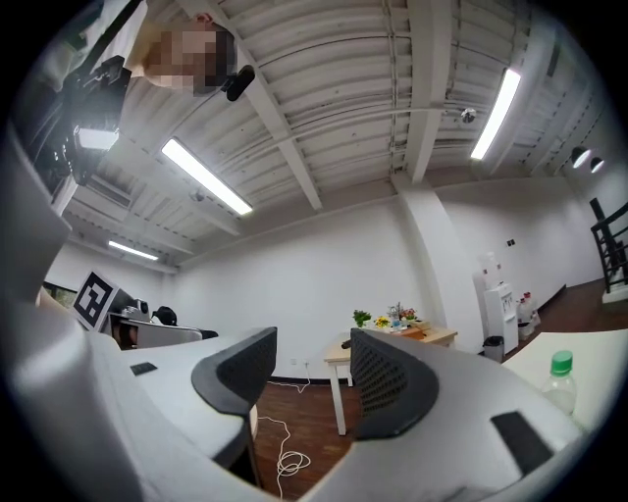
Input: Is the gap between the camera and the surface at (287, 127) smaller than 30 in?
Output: no
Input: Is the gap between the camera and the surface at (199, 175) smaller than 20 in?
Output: no
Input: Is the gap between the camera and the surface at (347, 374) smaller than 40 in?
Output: no
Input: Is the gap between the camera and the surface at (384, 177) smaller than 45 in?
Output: no
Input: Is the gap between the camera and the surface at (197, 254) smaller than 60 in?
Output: no
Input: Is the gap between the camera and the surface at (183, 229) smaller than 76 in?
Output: no
